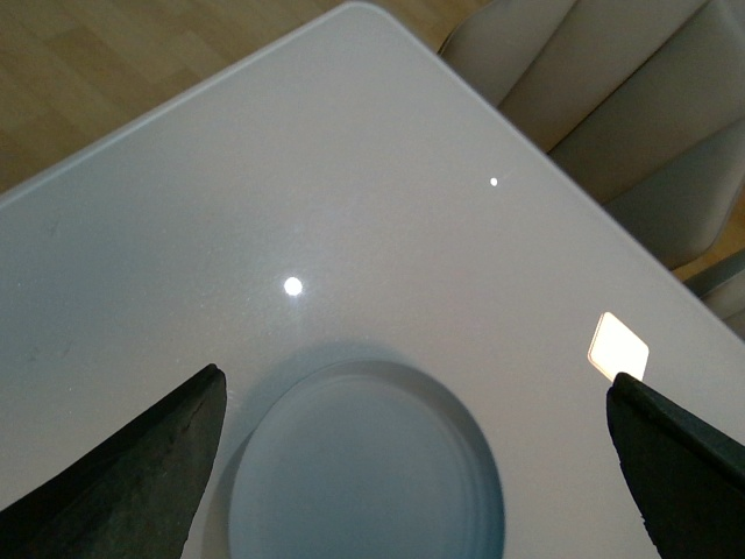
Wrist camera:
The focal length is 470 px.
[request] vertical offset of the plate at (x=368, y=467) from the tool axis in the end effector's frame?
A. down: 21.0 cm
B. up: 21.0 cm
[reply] A. down: 21.0 cm
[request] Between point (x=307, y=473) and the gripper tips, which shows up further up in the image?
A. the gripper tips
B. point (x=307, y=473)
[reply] A. the gripper tips
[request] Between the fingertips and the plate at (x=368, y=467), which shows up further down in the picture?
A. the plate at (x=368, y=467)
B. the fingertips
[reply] A. the plate at (x=368, y=467)
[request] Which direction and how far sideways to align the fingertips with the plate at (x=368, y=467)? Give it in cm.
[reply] left: 1.1 cm
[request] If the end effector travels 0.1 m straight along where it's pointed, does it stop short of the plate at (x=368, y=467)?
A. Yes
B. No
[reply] A. Yes
